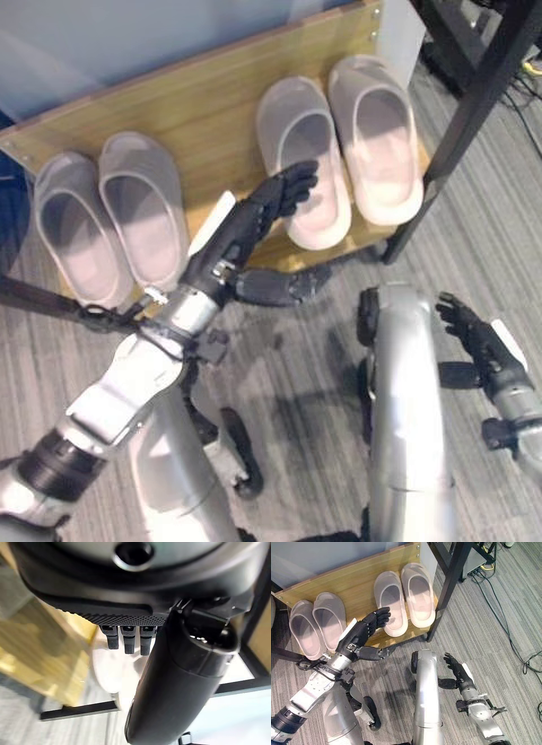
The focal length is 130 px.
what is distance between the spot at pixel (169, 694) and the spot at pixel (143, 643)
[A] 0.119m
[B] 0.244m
[A]
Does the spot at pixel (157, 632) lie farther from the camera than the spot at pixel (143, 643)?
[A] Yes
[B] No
[B]
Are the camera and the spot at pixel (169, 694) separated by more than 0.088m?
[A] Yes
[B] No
[B]
